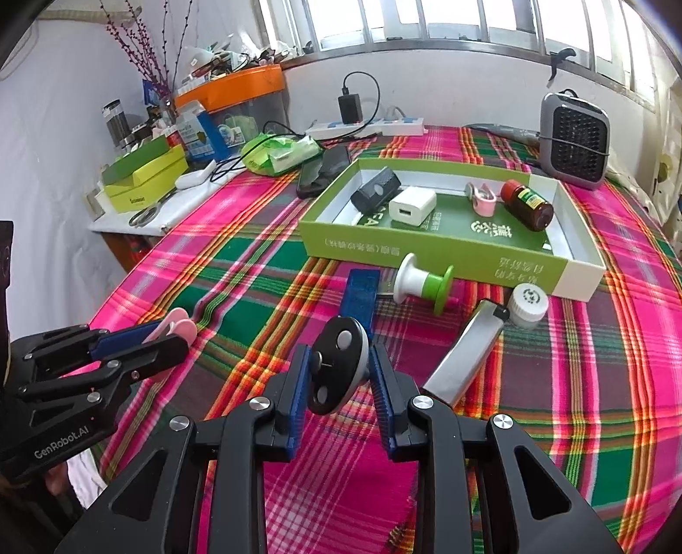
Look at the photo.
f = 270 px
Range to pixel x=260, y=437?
Roughly 6.2 centimetres from the viewpoint.
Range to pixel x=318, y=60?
Roughly 51.4 centimetres from the viewpoint.
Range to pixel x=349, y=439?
Roughly 11.6 centimetres from the viewpoint.
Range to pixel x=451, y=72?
Roughly 42.4 centimetres from the viewpoint.
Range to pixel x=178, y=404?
Roughly 14.0 centimetres from the viewpoint.
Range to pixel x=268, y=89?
Roughly 51.4 centimetres from the viewpoint.
